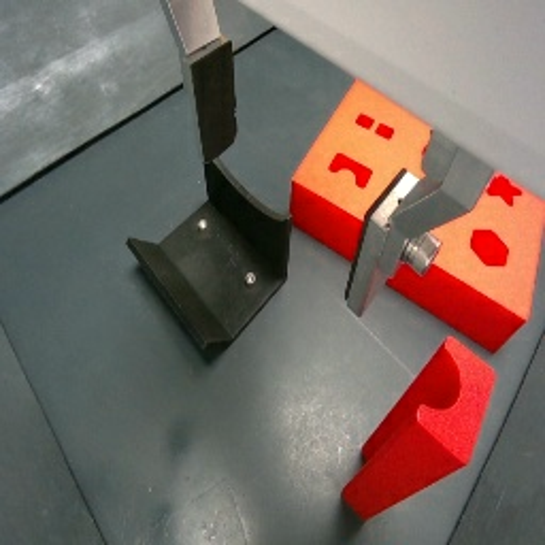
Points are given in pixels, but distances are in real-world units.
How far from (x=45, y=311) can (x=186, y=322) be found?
0.512 feet

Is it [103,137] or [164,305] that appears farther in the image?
[103,137]

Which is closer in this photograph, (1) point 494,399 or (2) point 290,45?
(1) point 494,399

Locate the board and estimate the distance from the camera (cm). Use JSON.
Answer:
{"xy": [352, 162], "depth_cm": 35.7}

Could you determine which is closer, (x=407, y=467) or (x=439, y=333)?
(x=407, y=467)

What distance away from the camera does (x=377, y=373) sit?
30.4 centimetres

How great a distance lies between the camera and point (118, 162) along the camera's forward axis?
0.420 m

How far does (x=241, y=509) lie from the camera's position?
25.4 cm

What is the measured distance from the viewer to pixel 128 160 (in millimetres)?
422

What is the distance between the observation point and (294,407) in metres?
0.289

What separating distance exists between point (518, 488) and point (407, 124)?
28.6 centimetres

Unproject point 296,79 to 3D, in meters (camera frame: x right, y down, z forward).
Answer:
(0.047, -0.222, 0.507)

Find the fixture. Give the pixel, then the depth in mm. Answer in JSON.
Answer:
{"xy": [213, 267], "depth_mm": 344}

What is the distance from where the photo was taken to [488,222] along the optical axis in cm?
31.9

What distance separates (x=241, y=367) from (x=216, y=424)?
44mm

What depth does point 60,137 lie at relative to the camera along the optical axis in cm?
41.1

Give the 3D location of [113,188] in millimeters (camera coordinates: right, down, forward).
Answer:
(-185, -77, 401)

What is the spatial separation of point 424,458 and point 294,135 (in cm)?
36.4

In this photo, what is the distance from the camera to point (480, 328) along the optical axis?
1.007 ft
